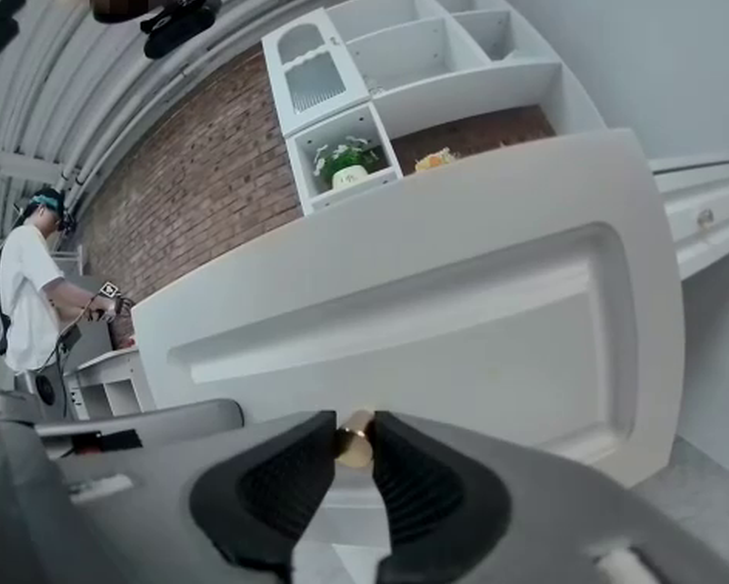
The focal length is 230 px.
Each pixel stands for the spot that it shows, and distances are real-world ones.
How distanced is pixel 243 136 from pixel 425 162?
1.048 m

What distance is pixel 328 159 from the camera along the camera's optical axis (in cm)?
65.9

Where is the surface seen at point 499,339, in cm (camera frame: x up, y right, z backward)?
(-2.2, 6.3, -9.9)

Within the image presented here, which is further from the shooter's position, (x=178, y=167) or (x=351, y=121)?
(x=178, y=167)

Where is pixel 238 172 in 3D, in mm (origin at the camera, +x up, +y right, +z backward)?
(629, -652, -1043)

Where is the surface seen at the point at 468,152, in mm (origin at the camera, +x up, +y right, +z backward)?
(569, 428, -827)

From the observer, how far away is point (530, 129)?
768 millimetres

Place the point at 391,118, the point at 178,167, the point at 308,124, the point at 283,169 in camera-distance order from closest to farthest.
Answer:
the point at 308,124
the point at 391,118
the point at 283,169
the point at 178,167

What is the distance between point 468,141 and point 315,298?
1051 millimetres

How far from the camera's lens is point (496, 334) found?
99mm

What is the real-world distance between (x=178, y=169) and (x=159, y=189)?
0.700 ft

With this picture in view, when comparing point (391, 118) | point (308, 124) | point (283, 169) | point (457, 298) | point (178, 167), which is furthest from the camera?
point (178, 167)

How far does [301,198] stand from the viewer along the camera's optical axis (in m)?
0.646

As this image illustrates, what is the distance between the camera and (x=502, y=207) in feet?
0.300

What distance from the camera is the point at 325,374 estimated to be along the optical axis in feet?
0.367

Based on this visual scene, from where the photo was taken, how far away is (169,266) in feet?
3.804

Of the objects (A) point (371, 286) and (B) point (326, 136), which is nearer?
(A) point (371, 286)

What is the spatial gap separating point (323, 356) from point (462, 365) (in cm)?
6.7

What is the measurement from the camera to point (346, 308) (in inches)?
4.25

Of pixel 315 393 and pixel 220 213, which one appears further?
pixel 220 213

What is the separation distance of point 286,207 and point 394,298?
3.404 feet

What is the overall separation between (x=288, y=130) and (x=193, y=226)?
0.875 metres

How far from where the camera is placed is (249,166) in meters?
1.030
